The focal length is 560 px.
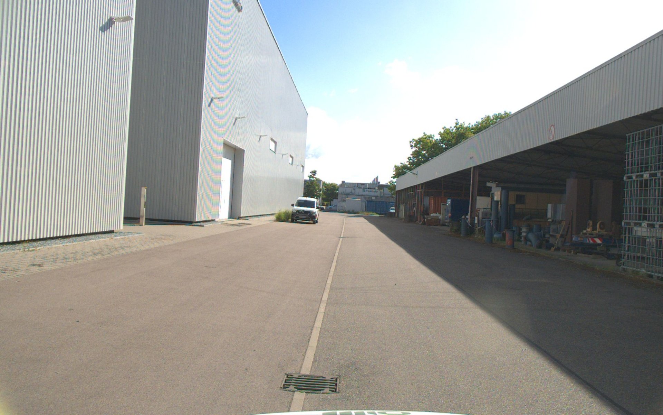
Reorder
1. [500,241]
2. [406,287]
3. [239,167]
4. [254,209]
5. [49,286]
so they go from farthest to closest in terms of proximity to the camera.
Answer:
[254,209] > [239,167] > [500,241] > [406,287] > [49,286]

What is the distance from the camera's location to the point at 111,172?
16.4m

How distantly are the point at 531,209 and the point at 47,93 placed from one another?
2828 centimetres

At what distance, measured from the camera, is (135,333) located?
6.06 m

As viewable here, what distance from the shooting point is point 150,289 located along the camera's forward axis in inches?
345

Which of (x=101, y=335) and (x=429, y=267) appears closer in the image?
(x=101, y=335)

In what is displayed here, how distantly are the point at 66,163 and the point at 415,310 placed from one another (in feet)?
32.5

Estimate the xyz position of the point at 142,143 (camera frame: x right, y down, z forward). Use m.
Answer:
(-9.11, -2.70, 26.15)

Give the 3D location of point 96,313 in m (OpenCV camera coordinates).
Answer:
(-2.95, 1.28, 6.84)

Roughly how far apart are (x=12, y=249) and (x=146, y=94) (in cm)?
1573

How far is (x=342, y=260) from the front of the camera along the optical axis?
15.7m

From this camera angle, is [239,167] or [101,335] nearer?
[101,335]

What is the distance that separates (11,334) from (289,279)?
607cm

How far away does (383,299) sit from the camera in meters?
9.34

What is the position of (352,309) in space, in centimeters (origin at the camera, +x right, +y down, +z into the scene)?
(23, 153, 853)

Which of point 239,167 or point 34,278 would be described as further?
point 239,167

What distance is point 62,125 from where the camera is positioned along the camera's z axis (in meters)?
13.6

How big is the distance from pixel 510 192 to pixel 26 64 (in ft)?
92.4

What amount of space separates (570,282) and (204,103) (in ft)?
62.7

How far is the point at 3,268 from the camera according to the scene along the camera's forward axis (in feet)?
30.7

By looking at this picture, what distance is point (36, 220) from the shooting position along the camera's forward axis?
12601 millimetres

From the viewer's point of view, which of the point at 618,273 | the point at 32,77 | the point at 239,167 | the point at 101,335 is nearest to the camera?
the point at 101,335

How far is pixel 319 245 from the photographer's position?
2076cm
